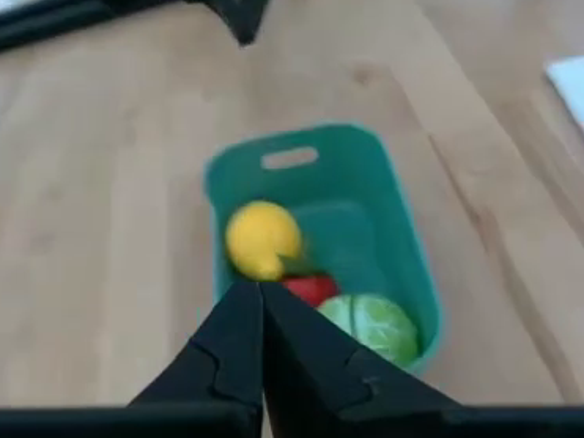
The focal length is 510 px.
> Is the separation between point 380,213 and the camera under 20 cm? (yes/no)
No
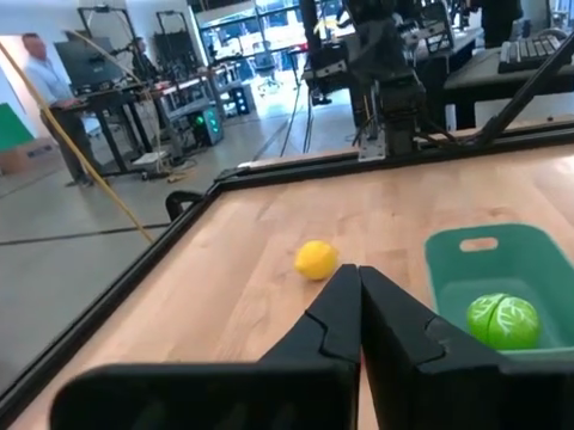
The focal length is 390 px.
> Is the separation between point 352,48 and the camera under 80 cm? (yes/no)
Yes
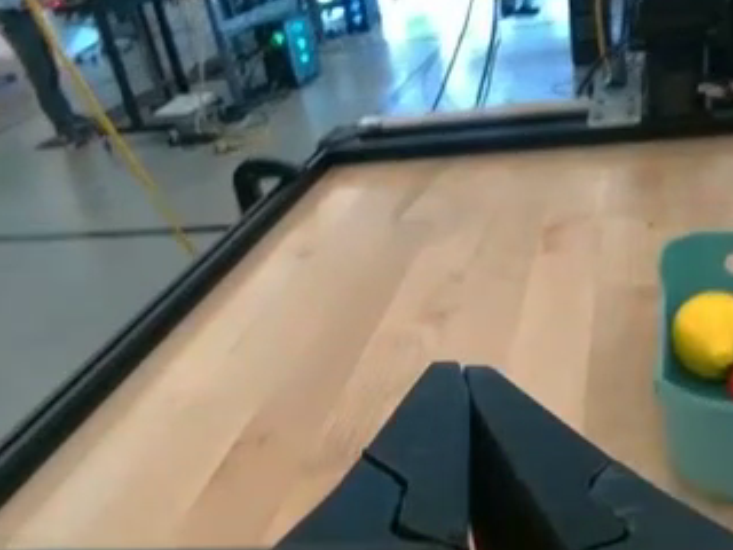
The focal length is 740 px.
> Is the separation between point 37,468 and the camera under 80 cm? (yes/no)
Yes
